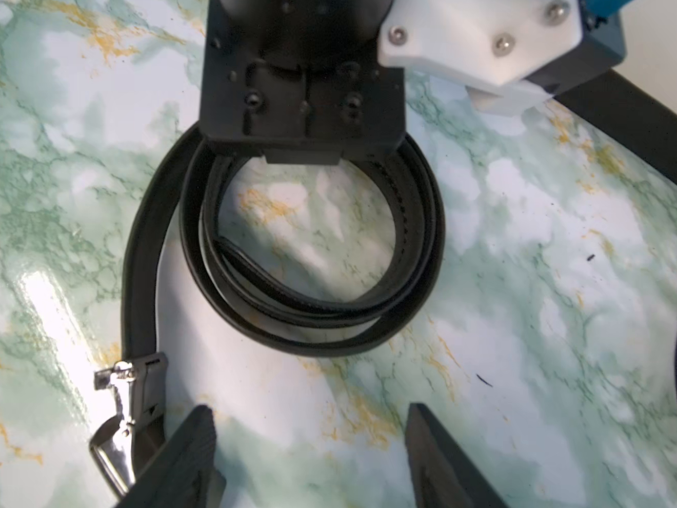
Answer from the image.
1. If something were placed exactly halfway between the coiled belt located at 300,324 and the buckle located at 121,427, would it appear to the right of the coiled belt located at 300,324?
No
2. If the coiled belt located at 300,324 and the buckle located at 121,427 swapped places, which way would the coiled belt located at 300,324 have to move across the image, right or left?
Left
